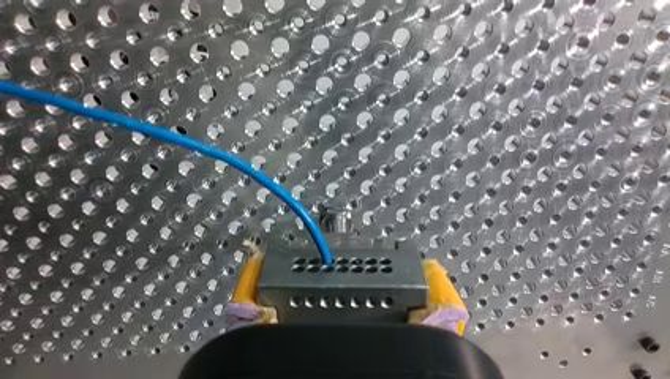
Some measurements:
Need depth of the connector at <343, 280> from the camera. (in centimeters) The connector at <343, 280> sits about 11.6 cm away.
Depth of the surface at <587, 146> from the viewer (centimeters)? Somewhere near 26.4 cm.
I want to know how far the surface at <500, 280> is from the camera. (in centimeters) Estimated at 30.5 cm.
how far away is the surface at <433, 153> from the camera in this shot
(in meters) The depth is 0.265 m.
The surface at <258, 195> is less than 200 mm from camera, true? no
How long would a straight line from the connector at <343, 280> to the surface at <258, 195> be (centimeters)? roughly 16.6 cm
